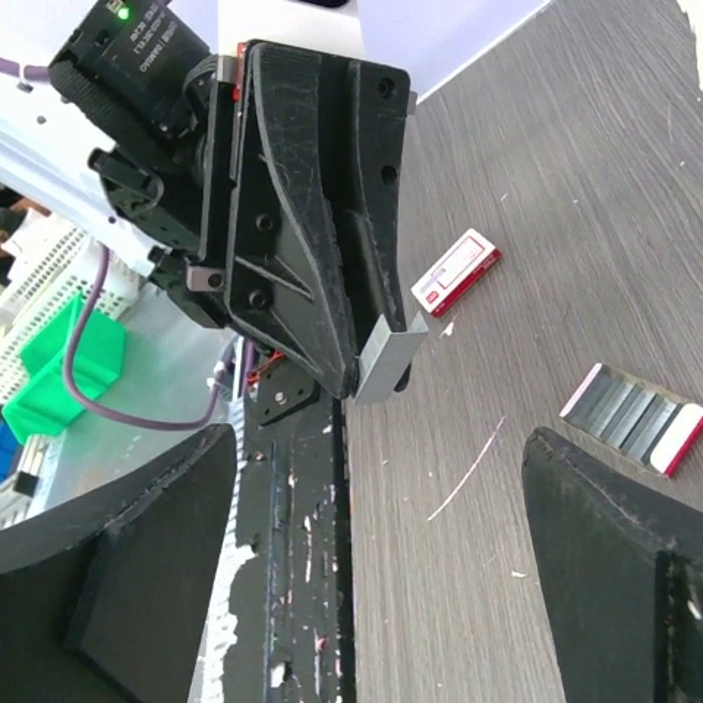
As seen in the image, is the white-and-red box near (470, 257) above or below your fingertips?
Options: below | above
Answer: above
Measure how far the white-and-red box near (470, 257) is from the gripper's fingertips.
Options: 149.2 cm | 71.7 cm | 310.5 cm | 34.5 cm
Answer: 34.5 cm
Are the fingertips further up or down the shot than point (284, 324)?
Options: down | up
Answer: down
